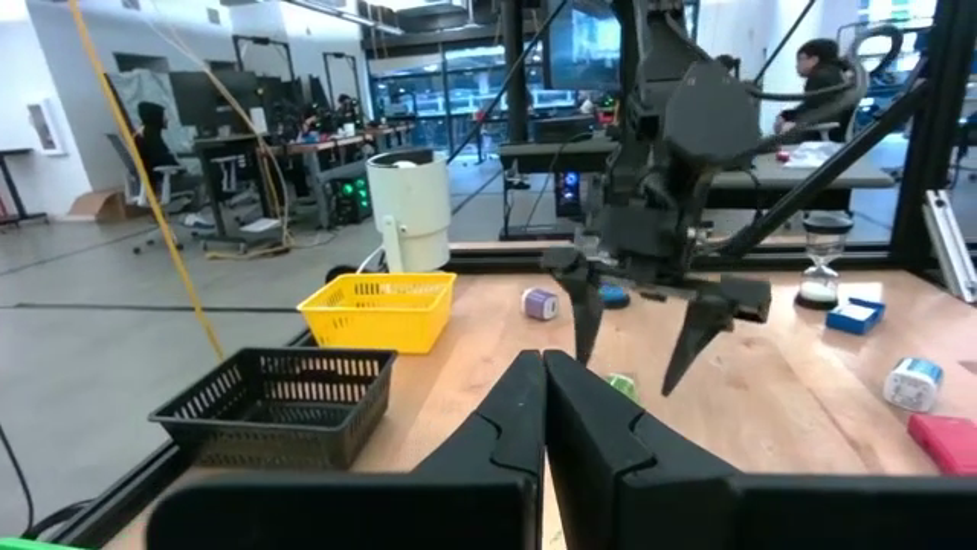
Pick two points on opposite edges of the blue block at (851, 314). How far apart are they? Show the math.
Real size ≈ 4.8 cm
Opposite edges: (830, 311), (878, 320)
Size in pixels = √((878 - 830)² + (320 - 311)²) = 49 px
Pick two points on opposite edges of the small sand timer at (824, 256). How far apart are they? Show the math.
Real size ≈ 10.9 cm
Opposite edges: (819, 309), (829, 212)
Size in pixels = √((829 - 819)² + (309 - 212)²) = 98 px
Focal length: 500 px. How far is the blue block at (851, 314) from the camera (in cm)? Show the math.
Distance = focal length × real size / size in pixels = 500 × 4.8 / 49 = 49.0 cm
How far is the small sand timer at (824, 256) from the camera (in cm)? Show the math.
Distance = focal length × real size / size in pixels = 500 × 10.9 / 98 = 55.6 cm
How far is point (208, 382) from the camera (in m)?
0.407
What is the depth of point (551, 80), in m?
1.008
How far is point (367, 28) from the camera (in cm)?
468.3
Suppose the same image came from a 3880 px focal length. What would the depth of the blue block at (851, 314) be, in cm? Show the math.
Distance = focal length × real size / size in pixels = 3880 × 4.8 / 49 = 380.1 cm
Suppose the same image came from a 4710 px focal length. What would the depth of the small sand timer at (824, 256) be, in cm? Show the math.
Distance = focal length × real size / size in pixels = 4710 × 10.9 / 98 = 523.9 cm
